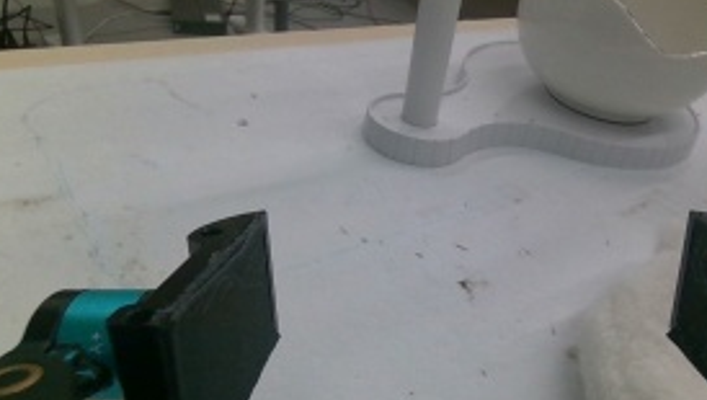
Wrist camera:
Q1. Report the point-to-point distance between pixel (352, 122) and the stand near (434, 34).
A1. Around 7.3 centimetres

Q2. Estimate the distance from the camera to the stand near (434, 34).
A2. Around 28.2 centimetres

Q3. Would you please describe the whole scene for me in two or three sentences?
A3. A gripper with black fingers and a teal part reaches over a pale, marked work surface scattered with small dark specks. Towards the back right, a pale rounded vessel and an upright post sit on a curvy grey-white base, and something soft and cream-coloured lies at the lower right. Some cables can be seen in the background beyond the edge of the surface.

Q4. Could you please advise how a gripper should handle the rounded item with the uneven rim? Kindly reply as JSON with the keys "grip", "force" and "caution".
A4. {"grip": "take hold of the wall at a smooth part of the rim, or support the rounded sides", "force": "gentle, in case it is brittle", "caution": "avoid any sharp-looking edges and do not knock the post beside it"}

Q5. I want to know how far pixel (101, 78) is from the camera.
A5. Around 33.8 centimetres

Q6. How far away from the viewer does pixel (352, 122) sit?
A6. Around 33.0 centimetres

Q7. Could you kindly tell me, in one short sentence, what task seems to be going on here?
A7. The exact task isn't clear, but the open gripper is over the work surface and doesn't appear to be holding anything.

